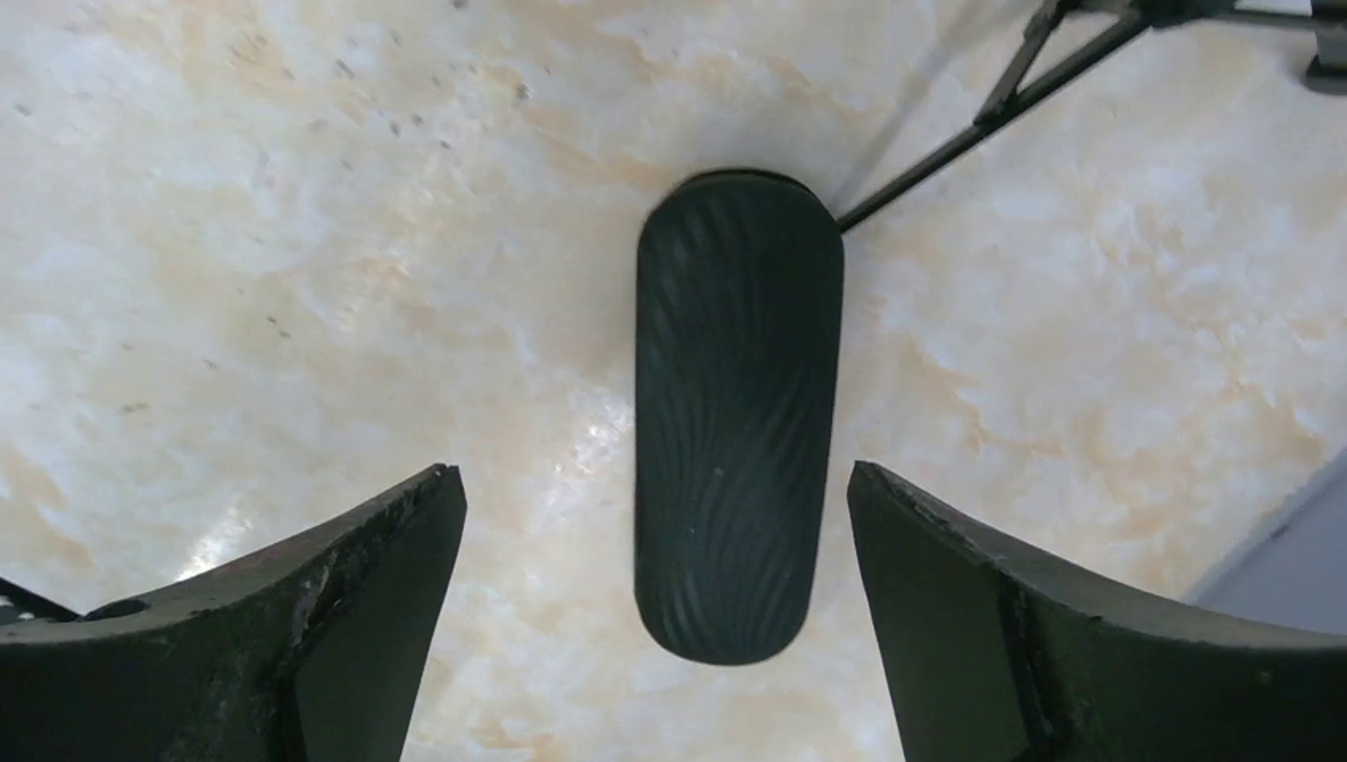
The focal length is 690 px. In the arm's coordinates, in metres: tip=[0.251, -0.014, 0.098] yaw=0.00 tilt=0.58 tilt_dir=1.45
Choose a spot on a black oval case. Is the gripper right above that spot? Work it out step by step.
Black oval case: pixel (737, 411)
Where the gripper would land: (644, 396)
Error right in the image ≈ 0.028 m
Error up in the image ≈ -0.004 m
Image right, in the arm's axes = (cos(yaw), sin(yaw)) = (cos(0.00), sin(0.00)) = (1.000, 0.000)
Image up, in the arm's axes = (-sin(yaw), cos(yaw)) = (0.000, 1.000)
Move = error right · image right + error up · image up = 0.028 · (1.000, 0.000) + (-0.004) · (0.000, 1.000) = (0.028, -0.004) m
New position = tip + move = (0.251, -0.014) + (0.028, -0.004) = (0.279, -0.018) m
Distance to move = √(0.028² + (-0.004)²) = 0.028 m
Lined up (within 0.02 m)? 0.028 ≥ 0.02, so no
